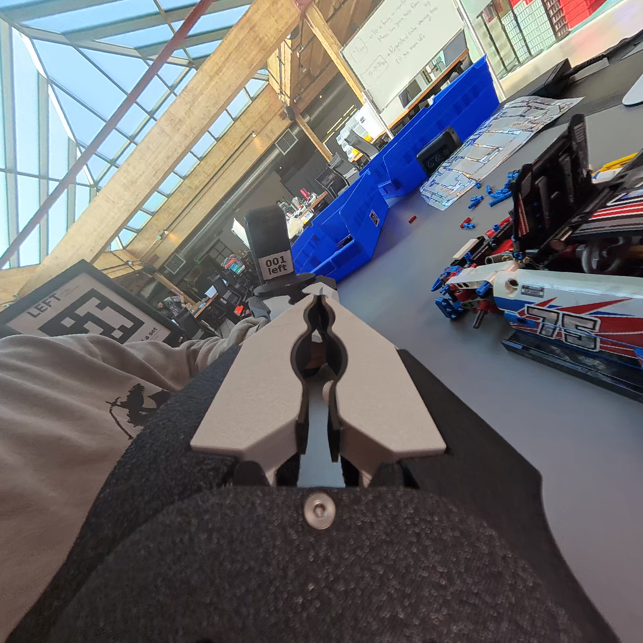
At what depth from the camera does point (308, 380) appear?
1.133 feet

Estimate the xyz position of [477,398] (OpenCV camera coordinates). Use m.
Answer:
(0.098, 0.048, 0.169)

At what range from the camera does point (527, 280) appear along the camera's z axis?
14.3 centimetres

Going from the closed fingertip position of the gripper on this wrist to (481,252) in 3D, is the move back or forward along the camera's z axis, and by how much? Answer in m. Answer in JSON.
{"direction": "forward", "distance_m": 0.060}

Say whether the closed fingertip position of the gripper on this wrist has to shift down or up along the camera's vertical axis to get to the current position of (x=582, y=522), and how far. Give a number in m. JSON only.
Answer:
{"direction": "down", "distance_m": 0.092}

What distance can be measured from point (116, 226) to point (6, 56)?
2411 millimetres

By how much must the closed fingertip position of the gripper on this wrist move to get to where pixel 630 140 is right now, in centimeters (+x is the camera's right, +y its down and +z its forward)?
(26.3, -14.0, 7.7)

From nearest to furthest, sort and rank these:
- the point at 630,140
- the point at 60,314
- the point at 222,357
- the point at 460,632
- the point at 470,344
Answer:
the point at 460,632 → the point at 222,357 → the point at 470,344 → the point at 630,140 → the point at 60,314

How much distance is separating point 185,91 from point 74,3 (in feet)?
5.583

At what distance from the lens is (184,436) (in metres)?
0.066

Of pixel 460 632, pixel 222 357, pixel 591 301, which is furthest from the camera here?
pixel 591 301

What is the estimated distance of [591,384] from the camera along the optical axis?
132mm

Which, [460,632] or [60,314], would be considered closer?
[460,632]

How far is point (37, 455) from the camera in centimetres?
23.3

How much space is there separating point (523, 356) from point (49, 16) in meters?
6.987

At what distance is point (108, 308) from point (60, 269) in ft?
18.937

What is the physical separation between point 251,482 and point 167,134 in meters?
5.967

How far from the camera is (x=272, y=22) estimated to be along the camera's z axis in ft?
13.218

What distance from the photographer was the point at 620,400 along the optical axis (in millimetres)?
121

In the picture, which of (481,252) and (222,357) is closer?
(222,357)

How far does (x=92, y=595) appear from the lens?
40mm

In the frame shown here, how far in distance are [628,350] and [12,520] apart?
36.7 cm

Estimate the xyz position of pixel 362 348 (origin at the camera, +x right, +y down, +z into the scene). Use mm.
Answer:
(14, 10, 95)

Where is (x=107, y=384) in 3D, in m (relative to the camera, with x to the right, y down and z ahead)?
(-0.259, 0.077, 0.327)

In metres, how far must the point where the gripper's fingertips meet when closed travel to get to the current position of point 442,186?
0.434

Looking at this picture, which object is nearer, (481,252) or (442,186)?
(481,252)

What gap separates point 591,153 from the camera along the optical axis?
0.836 ft
